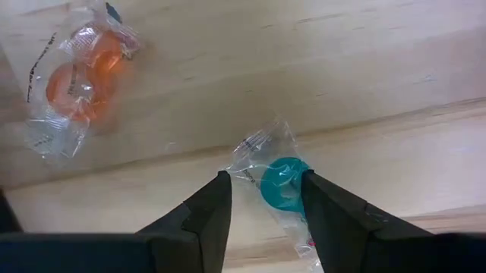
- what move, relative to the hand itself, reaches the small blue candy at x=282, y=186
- 7 millimetres to the right, 2 millimetres down, 0 millimetres forward
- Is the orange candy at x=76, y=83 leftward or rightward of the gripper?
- left
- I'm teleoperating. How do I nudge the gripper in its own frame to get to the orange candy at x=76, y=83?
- 87 millimetres to the left, 41 millimetres up, 16 millimetres forward
